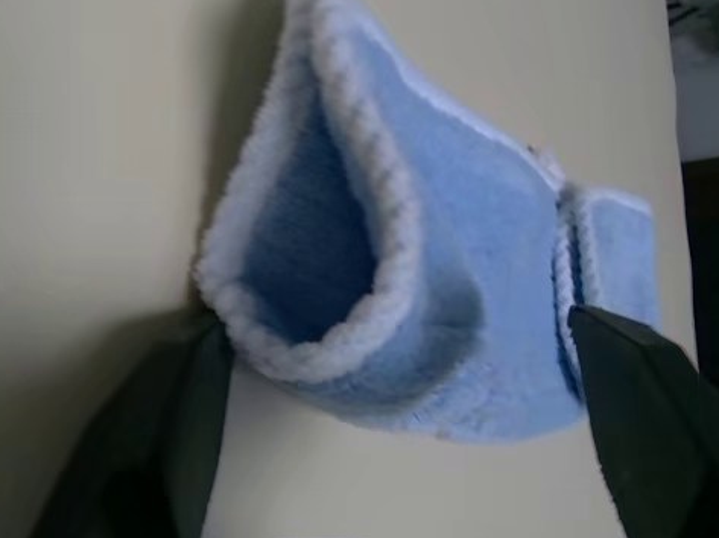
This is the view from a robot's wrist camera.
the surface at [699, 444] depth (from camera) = 3.1in.
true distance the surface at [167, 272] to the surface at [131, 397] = 1.3in.
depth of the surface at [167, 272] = 4.6in.
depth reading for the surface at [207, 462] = 4.2in.
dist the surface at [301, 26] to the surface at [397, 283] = 2.4in.
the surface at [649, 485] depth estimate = 3.6in.
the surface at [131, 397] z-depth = 3.5in.
